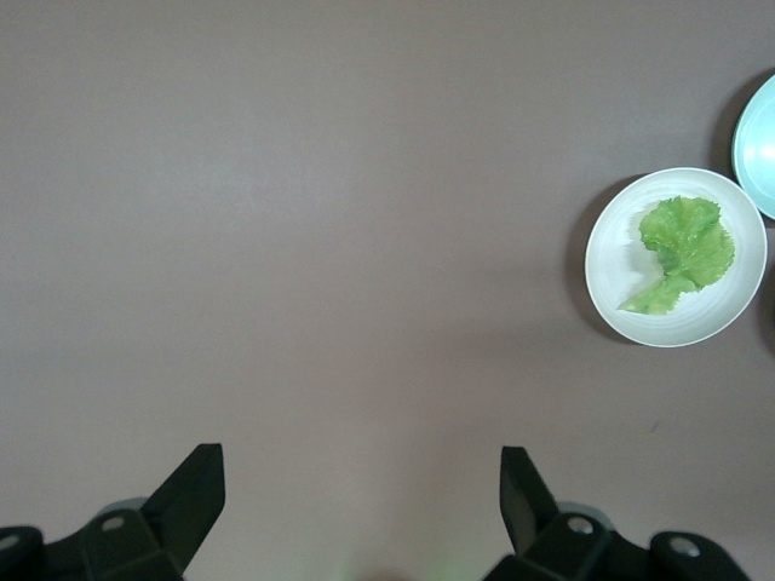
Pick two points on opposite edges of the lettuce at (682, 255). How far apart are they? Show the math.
Actual size ≈ 14.5 cm
Endpoints: (671, 310), (696, 197)
Apparent size = √((696 - 671)² + (310 - 197)²) = 116 px
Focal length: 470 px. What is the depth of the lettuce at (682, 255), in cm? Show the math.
Distance from the camera = focal length · actual size / apparent size = 470 · 14.5 / 116 = 58.8 cm
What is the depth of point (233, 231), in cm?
61.4
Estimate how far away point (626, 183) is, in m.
0.596
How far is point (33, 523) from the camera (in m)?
0.688
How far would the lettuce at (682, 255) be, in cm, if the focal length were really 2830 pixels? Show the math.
Distance from the camera = focal length · actual size / apparent size = 2830 · 14.5 / 116 = 353.8 cm
